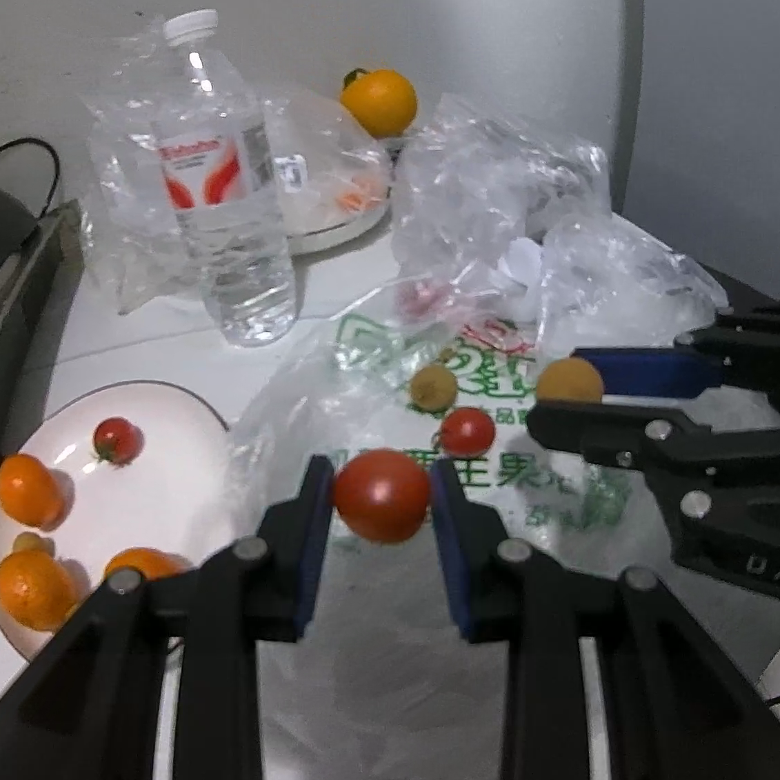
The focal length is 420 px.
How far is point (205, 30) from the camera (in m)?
0.165
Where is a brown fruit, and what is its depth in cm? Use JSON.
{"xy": [570, 380], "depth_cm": 13.5}
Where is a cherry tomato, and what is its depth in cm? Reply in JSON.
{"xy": [116, 438], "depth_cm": 20.6}
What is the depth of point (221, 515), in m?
0.191
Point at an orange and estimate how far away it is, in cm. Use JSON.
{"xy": [379, 100], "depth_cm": 43.0}
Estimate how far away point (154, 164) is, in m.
0.246
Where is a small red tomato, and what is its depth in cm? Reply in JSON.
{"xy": [467, 430], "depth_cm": 20.4}
